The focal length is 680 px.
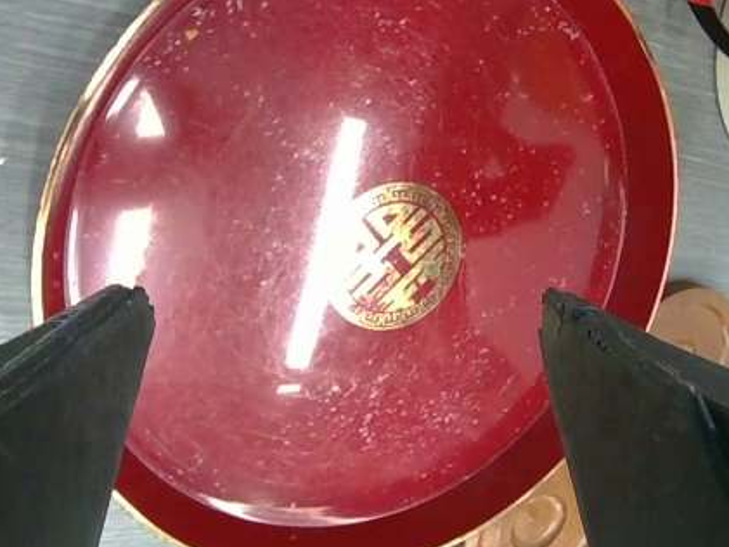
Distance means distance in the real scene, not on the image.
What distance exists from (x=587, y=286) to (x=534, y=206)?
63mm

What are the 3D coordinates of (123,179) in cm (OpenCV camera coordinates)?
(-9.0, -3.5, 25.1)

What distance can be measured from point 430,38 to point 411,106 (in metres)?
0.03

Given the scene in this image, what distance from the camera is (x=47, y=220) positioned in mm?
225

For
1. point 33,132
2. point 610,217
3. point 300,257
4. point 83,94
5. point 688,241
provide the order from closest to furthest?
point 83,94 < point 33,132 < point 300,257 < point 610,217 < point 688,241

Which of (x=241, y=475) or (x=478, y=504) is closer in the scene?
(x=241, y=475)

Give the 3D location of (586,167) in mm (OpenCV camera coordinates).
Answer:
(113, -54, 343)

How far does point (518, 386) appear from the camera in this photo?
1.216ft

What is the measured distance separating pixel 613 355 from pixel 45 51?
21.3 cm

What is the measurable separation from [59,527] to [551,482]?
340 mm

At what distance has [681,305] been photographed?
1.302 ft

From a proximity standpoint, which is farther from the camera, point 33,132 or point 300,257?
point 300,257

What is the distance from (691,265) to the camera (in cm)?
40.7

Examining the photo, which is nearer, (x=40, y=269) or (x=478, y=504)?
(x=40, y=269)

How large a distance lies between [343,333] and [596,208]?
150 mm

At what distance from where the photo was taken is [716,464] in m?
0.08

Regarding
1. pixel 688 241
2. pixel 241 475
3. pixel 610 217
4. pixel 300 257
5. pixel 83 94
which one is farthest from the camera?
pixel 688 241

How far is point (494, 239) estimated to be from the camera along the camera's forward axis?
13.12 inches

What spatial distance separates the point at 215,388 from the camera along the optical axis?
29.5 centimetres

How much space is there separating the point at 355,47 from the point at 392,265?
0.324 feet

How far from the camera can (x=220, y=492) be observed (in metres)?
0.31

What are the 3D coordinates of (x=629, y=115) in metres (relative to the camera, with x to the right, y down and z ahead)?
(0.133, -0.080, 0.336)

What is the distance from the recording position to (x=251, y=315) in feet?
0.96
